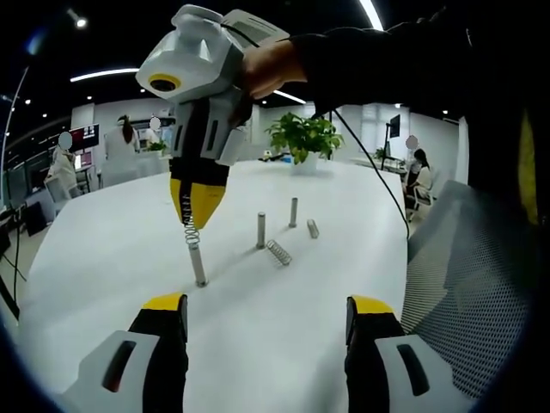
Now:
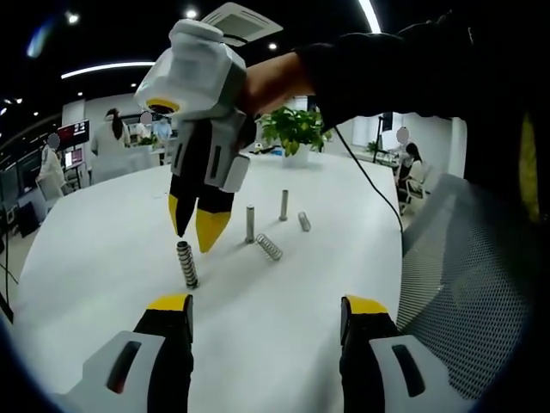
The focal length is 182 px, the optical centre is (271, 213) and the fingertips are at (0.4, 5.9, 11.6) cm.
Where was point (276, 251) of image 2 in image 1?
[286, 256]
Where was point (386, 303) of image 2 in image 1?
[391, 303]
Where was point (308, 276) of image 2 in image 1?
[315, 280]
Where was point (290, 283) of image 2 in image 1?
[299, 287]
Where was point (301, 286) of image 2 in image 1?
[309, 290]
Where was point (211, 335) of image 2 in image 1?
[215, 337]
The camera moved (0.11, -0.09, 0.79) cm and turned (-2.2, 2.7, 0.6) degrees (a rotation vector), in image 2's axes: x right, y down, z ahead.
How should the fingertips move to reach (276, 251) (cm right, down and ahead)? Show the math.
Same point in image 1: (286, 256)
Lens distortion: small
Corrected for the turn = (286, 256) rotated by (2.2, -2.7, -0.6) degrees = (278, 248)
Parallax in y = 248 − 251 = -3 px, too small to triangulate
Estimated depth ≈ 24.8 cm
Right of the camera = (x − centre x) × depth / focal length = (276 − 271) × 24.8 / 182 = 0.7 cm
Down from the camera = (y − centre y) × depth / focal length = (251 − 213) × 24.8 / 182 = 5.2 cm
Offset = (right, down, depth) − fingertips = (0.7, 5.2, 24.8) − (0.4, 5.9, 11.6) = (0.3, -0.7, 13.2) cm
Between the fingers? no
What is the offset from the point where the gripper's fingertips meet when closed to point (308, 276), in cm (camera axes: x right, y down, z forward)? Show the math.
Same point in image 1: (315, 280)
Lens distortion: small
Corrected for the turn = (315, 280) rotated by (2.2, -2.7, -0.6) degrees = (306, 271)
Parallax in y = 271 − 276 = -5 px, too small to triangulate
Estimated depth ≈ 21.4 cm
Right of the camera ≈ 4.5 cm
Down from the camera ≈ 7.8 cm
Offset = (right, down, depth) − fingertips = (4.5, 7.8, 21.4) − (0.4, 5.9, 11.6) = (4.1, 1.9, 9.8) cm
Between the fingers? no
